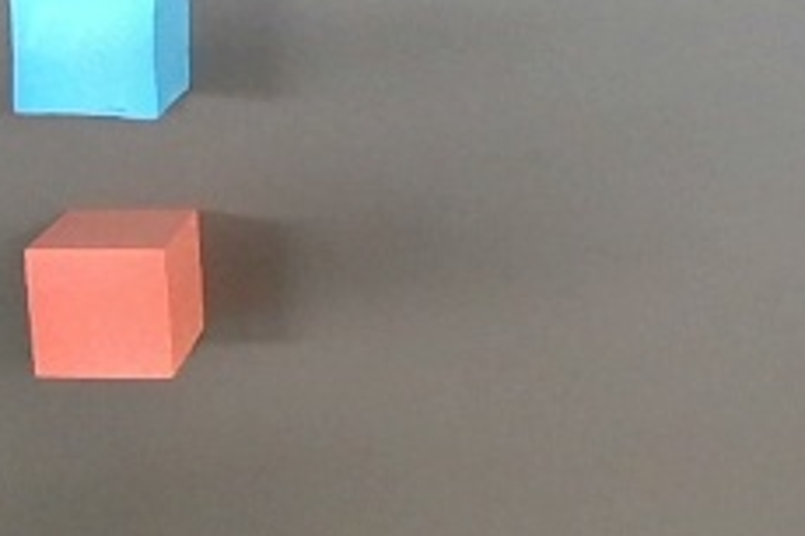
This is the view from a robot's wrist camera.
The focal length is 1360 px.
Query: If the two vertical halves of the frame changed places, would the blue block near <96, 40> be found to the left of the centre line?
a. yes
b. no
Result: b. no
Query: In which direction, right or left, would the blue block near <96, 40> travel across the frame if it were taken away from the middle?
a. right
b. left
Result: b. left
